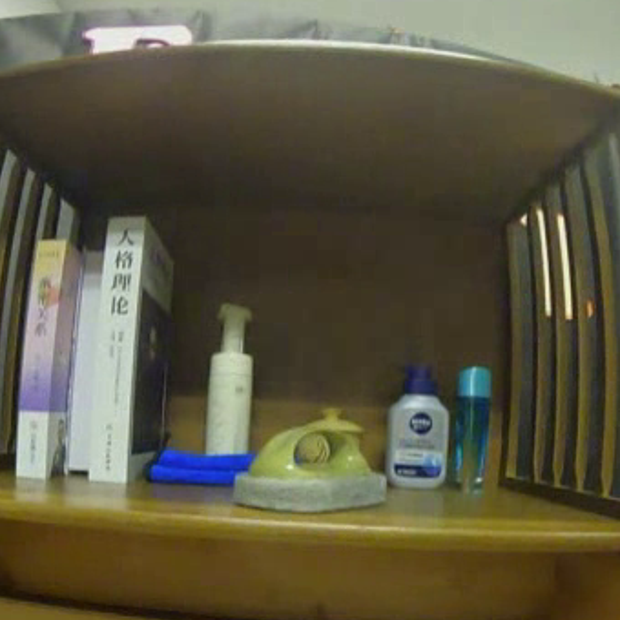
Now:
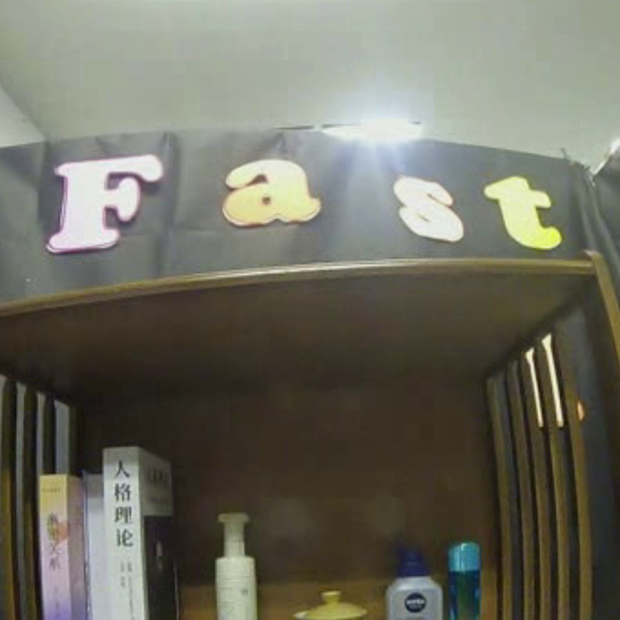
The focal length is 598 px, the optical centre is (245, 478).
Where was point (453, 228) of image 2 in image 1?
hidden
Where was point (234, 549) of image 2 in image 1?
[232, 346]
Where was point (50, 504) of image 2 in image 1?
[44, 269]
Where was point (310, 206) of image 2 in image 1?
hidden
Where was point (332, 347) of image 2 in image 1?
[359, 152]
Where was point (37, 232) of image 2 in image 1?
hidden
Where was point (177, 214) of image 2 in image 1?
hidden
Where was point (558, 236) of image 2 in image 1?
hidden
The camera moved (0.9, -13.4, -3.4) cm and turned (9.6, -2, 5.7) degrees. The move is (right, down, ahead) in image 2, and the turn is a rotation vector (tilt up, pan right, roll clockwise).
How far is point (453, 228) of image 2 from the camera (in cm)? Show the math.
Match in image 1: hidden, so can't triangulate
Estimated depth ≈ 128.8 cm
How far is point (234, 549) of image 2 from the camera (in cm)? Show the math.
Match in image 1: (232, 346)
Lens distortion: too large to triangulate
Estimated depth ≈ 63.4 cm
